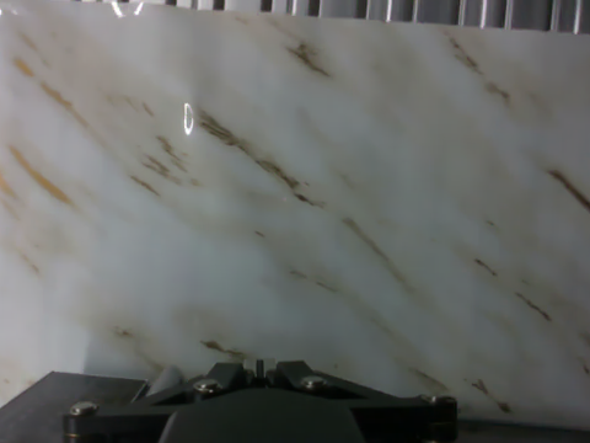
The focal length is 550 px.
range to the surface at x=475, y=100 (centimetres) = 47.8
distance camera to the surface at x=462, y=91 (centimetres) = 47.7
measured depth of the surface at x=479, y=334 (centimetres) = 48.3
distance from camera to the surface at x=438, y=367 (centimetres) = 48.1
the surface at x=33, y=227 depth value (centimetres) = 46.2
